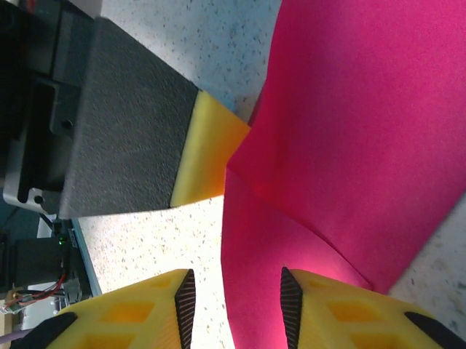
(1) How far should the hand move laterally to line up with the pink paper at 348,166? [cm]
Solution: right by 4
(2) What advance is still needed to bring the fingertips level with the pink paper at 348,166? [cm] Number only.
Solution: 3
